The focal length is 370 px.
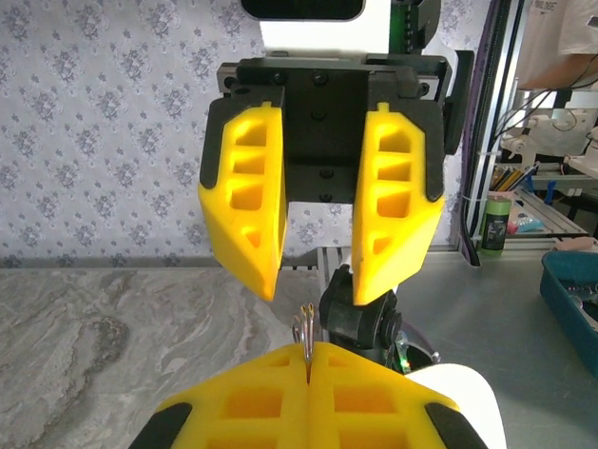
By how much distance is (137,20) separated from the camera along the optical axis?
1.963ft

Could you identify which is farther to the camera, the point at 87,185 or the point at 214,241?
the point at 87,185

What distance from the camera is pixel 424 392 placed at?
0.066m

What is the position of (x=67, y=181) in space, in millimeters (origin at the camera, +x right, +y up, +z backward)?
(-449, 84, -722)

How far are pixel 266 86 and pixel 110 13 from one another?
606 millimetres

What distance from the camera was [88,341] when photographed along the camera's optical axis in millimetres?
544

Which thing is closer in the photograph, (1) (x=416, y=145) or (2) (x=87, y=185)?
(1) (x=416, y=145)

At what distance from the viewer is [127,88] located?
2.119 feet

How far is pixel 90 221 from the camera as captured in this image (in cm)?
76.0

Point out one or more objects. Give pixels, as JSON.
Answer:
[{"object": "thin metal keyring", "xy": [308, 330]}]

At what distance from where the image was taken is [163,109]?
2.169 feet

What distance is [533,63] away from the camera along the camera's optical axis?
0.611 metres

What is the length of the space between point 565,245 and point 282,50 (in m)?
0.796

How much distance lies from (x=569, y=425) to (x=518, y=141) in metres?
0.829

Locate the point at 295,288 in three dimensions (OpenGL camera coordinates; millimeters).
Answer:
(-7, -112, -655)

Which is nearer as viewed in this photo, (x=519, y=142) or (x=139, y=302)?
(x=139, y=302)

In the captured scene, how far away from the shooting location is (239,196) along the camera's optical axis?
0.122 meters

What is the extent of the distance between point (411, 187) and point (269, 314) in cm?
50.5
